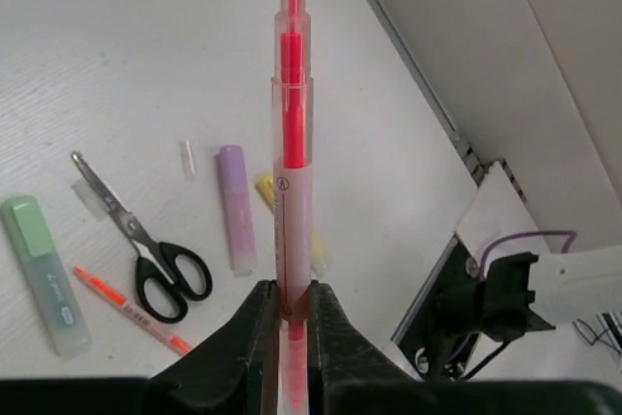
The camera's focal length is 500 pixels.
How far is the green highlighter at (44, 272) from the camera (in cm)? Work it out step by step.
Real size ≈ 11.8 cm
Endpoints: (14, 198), (78, 352)
Apparent size = sqrt((78 - 14)^2 + (352 - 198)^2) = 167 px
Depth = focal length * real size / apparent size = 500 * 11.8 / 167 = 35.3 cm
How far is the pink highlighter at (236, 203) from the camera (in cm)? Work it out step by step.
Real size ≈ 12.1 cm
Endpoints: (229, 146), (245, 275)
Apparent size = sqrt((245 - 229)^2 + (275 - 146)^2) = 130 px
Depth = focal length * real size / apparent size = 500 * 12.1 / 130 = 46.5 cm
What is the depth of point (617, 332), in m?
0.965
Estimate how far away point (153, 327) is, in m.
0.396
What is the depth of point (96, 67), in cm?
41.0
